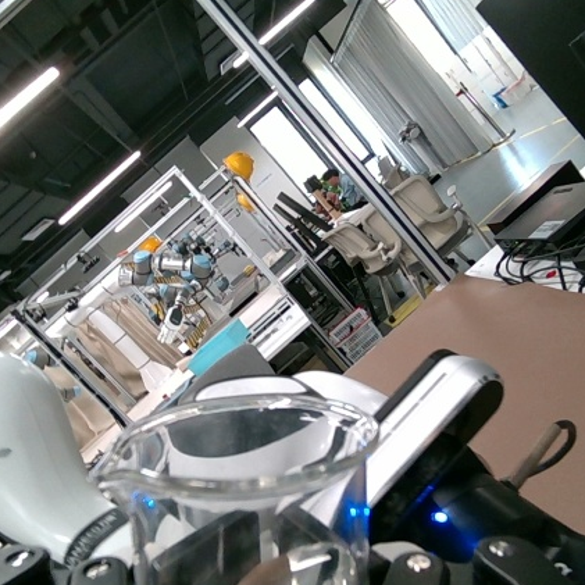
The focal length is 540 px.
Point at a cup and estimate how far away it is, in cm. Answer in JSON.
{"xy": [239, 488], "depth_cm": 10.0}
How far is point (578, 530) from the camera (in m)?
0.505
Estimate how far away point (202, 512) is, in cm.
10.2
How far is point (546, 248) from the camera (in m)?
1.017
